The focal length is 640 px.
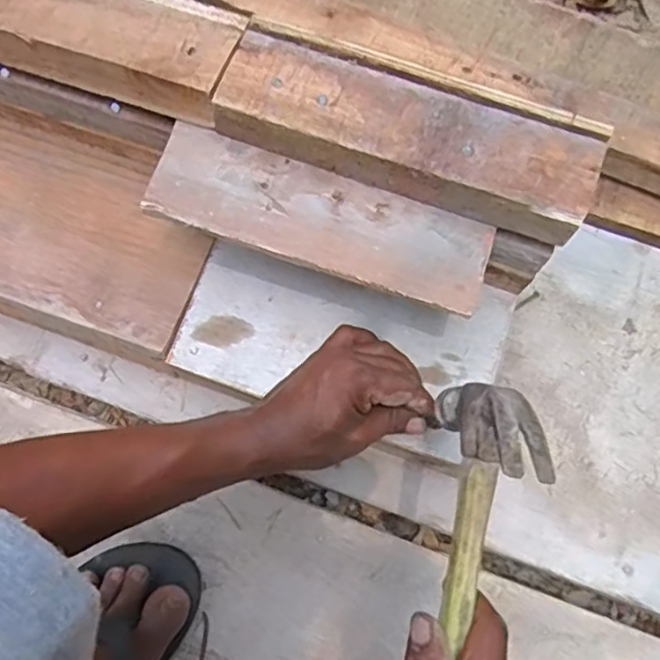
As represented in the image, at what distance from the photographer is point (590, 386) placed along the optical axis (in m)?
0.549

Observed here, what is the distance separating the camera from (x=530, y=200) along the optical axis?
389 mm

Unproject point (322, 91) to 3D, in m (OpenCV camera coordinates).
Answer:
(-0.005, -0.152, 0.405)

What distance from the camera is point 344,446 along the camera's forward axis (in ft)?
1.375

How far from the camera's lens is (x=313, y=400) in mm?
410

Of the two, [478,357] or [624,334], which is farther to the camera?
[624,334]

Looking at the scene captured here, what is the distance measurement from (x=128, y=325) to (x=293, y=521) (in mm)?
204

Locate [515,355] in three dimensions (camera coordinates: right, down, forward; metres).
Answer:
(0.161, 0.022, 0.555)

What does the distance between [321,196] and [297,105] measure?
6.0 centimetres

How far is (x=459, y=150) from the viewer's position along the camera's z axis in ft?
1.304

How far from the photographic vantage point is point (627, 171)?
1.955ft

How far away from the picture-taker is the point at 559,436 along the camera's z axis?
0.537m

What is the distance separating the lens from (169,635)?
47.7 cm

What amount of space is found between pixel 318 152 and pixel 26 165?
0.266 metres

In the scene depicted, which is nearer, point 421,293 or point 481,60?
point 421,293

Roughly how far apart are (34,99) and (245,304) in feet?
0.706

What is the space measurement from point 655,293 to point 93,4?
0.503 metres

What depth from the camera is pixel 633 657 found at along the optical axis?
1.616ft

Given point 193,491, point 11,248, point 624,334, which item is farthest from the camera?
point 624,334

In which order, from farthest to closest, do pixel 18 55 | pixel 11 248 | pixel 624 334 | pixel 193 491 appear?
1. pixel 624 334
2. pixel 11 248
3. pixel 18 55
4. pixel 193 491

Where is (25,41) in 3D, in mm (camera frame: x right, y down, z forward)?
(-196, -185, 410)

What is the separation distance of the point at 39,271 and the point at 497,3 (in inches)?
18.97

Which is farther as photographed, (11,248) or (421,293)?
(11,248)
